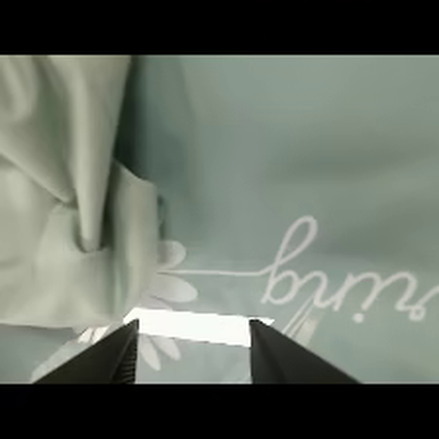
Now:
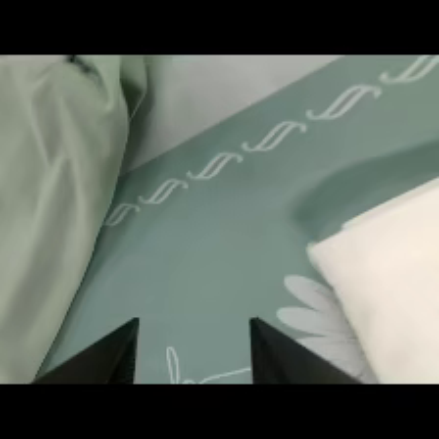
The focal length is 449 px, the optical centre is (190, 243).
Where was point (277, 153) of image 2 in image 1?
out of view
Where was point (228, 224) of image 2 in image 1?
out of view
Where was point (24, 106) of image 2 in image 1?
out of view
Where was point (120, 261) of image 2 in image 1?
out of view
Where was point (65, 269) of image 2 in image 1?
out of view
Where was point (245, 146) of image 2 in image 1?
out of view
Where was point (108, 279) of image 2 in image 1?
out of view
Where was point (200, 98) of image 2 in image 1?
out of view
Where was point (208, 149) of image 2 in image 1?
out of view
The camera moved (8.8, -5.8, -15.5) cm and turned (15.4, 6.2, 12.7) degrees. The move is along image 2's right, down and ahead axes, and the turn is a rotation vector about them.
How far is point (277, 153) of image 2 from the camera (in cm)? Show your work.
In image 1: out of view, so can't triangulate
Depth ≈ 22.2 cm
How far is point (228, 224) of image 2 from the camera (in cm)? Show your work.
In image 1: out of view, so can't triangulate
Depth ≈ 24.5 cm
